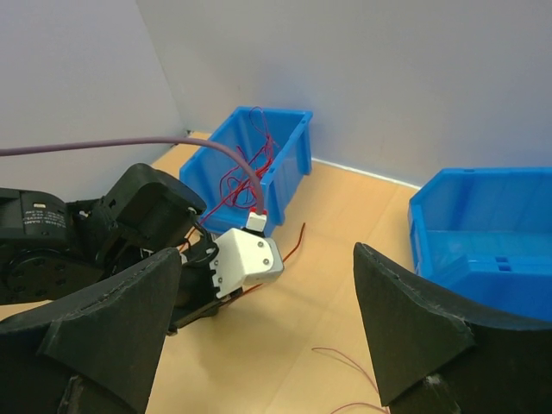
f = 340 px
Operator: Which of these two is further from the camera: the spot at pixel (516,147), the spot at pixel (386,278)?
Robot: spot at pixel (516,147)
Operator: What is the direct line distance between the spot at pixel (471,382) and the spot at pixel (389,265)? Report lengths in centimeters. Digits only.
Robot: 5.6
Operator: In this photo, does the spot at pixel (251,70) lie less than 100 cm from the point the shot was taken from? (yes/no)
Robot: Yes
Operator: Estimate the camera's range to the spot at pixel (72,193). Report lengths in centimeters. Digits only.
Robot: 68.1
Operator: Is the spot at pixel (236,21) further back in the scene than the spot at pixel (471,382)? (yes/no)
Robot: Yes
Operator: The spot at pixel (389,265) is how far from the camera? Report lengths in centimeters. Digits only.
Robot: 11.5
Operator: Measure the spot at pixel (236,21) to the spot at pixel (386,278), straight line. Report lengths in centimeters. Digits only.
Robot: 59.6
